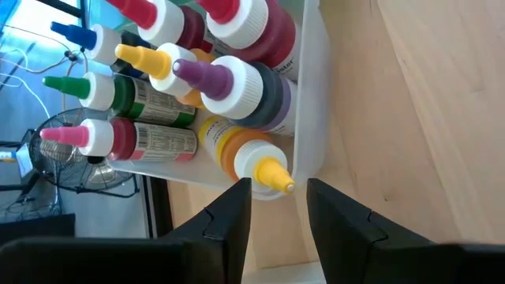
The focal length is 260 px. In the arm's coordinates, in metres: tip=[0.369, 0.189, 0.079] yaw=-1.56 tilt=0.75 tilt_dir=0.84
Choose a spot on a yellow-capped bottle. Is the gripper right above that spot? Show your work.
Yellow-capped bottle: at (252, 161)
Where the gripper would land: (288, 188)
Offset right in the picture ≈ -0.024 m
Offset up in the picture ≈ 0.013 m
Picture right, in the arm's axes = (cos(yaw), sin(yaw)) = (cos(-1.56), sin(-1.56)) = (0.011, -1.000)
Picture up, in the arm's axes = (-sin(yaw), cos(yaw)) = (1.000, 0.011)
Move = offset right × picture right + offset up × picture up = -0.024 × (0.011, -1.000) + 0.013 × (1.000, 0.011) = (0.013, 0.024) m
Target = tip + move = (0.369, 0.189) + (0.013, 0.024) = (0.382, 0.213) m
Length of the move = √(0.013² + 0.024²) = 0.027 m
Lined up (within 0.02 m)? 0.027 ≥ 0.02, so no
